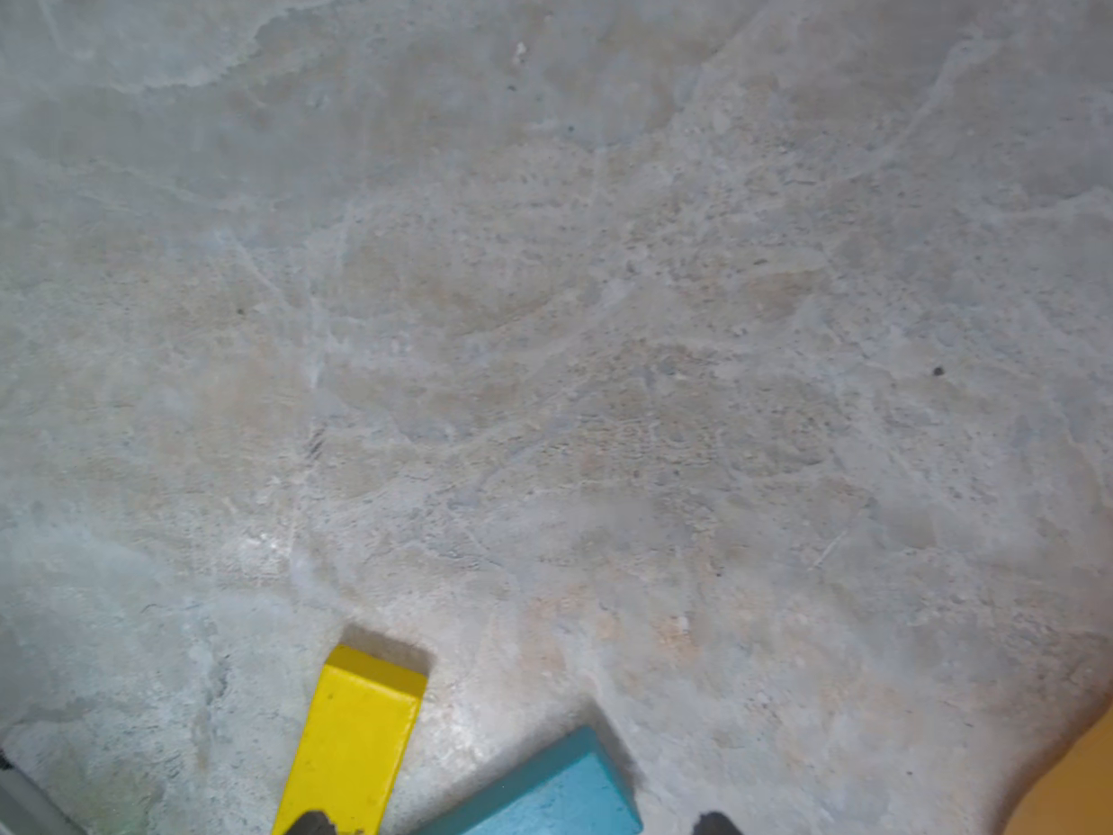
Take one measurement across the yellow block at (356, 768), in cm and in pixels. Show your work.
Actual size ≈ 2.8 cm
Opposite edges: (298, 749), (393, 781)
Size in the image = √((393 − 298)² + (781 − 749)²) = 100 px
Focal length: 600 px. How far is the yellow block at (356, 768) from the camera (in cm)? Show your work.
Distance = focal length × actual size ÷ size in the image = 600 × 2.8 ÷ 100 = 16.8 cm
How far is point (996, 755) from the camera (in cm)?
18.5
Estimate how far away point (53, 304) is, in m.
0.169
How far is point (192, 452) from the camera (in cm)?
17.3
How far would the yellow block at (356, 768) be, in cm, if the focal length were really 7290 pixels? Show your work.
Distance = focal length × actual size ÷ size in the image = 7290 × 2.8 ÷ 100 = 204.1 cm
